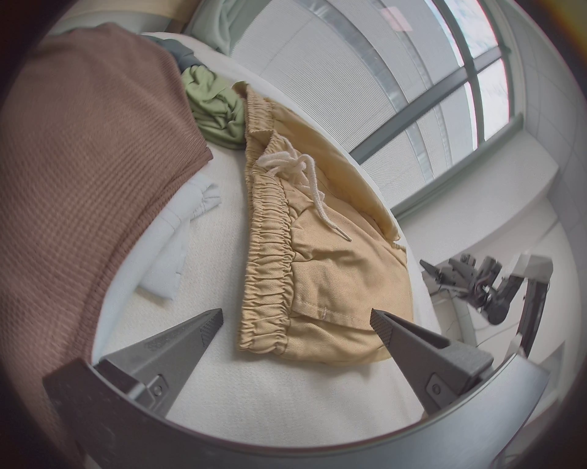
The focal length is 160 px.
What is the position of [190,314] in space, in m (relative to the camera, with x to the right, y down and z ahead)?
(-0.050, 0.039, 0.064)

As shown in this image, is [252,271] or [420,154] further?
[420,154]

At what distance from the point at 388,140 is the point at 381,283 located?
4.739 ft

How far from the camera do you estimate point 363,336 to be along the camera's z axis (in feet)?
0.326

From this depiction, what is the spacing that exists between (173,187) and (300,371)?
0.132m

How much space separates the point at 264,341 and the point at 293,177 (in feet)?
0.468

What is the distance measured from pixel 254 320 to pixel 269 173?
0.117 meters

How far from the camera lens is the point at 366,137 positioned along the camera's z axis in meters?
1.176

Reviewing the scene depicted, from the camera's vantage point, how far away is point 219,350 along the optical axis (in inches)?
2.47

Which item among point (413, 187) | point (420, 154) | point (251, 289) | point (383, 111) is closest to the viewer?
point (251, 289)

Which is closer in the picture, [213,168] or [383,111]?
[213,168]

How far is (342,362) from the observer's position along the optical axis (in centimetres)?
9.4

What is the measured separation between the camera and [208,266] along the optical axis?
0.083 meters

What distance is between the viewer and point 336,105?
921 mm

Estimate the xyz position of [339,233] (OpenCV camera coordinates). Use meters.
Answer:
(0.044, -0.002, 0.145)

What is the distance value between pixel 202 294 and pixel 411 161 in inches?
74.11

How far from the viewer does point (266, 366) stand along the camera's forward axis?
2.82 inches

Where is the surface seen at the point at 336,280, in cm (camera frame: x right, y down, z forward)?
(3.2, 3.3, 11.2)

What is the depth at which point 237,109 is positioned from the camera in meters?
0.138

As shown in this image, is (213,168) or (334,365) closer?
(334,365)

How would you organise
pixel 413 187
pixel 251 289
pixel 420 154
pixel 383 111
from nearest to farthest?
pixel 251 289
pixel 383 111
pixel 420 154
pixel 413 187

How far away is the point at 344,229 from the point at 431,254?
2059 millimetres

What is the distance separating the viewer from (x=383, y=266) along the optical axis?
0.153m
